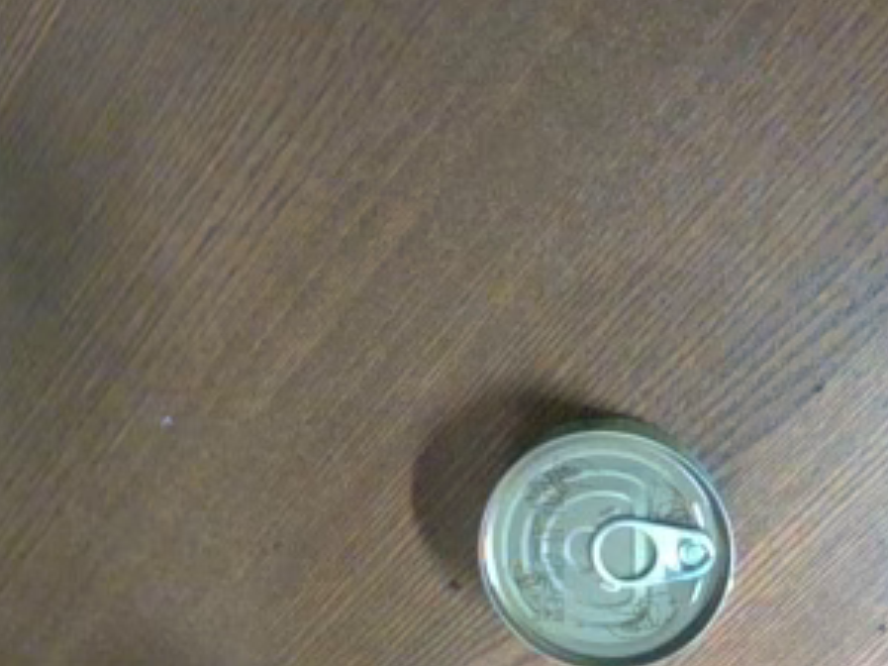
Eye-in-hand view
Would the tin can at x=607, y=551 go between two walls 20 cm apart? Answer yes or no.
yes
